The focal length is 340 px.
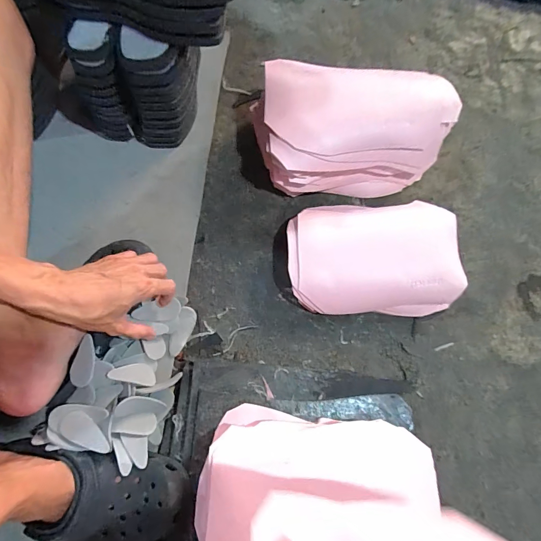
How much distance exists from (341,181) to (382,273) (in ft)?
0.568

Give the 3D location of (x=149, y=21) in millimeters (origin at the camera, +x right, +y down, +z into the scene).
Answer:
(-164, -332, 455)

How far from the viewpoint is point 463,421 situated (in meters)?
0.500

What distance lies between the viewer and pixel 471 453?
1.581ft

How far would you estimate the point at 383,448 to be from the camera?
39.3 cm

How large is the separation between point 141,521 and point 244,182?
51.5cm

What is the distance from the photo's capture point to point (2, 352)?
0.356 metres

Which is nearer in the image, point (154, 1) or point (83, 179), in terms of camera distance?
point (154, 1)

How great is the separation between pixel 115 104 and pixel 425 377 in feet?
2.094

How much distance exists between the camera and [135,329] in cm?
42.2

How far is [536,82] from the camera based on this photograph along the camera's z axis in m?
0.708

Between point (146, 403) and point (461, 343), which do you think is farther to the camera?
point (461, 343)

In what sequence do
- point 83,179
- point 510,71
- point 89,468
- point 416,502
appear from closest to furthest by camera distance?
point 416,502
point 89,468
point 83,179
point 510,71

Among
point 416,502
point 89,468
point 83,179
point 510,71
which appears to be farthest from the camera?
point 510,71

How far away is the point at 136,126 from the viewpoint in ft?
1.828

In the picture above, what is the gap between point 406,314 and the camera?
1.775ft

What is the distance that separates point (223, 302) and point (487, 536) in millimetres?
403

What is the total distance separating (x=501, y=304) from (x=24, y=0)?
833 millimetres

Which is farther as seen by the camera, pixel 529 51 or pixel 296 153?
pixel 529 51

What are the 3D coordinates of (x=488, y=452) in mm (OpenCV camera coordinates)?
(305, 256, 485)

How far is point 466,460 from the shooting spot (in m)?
0.478

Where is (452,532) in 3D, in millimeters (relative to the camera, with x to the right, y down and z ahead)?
(168, 245, 316)

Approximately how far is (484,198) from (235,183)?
0.436 m
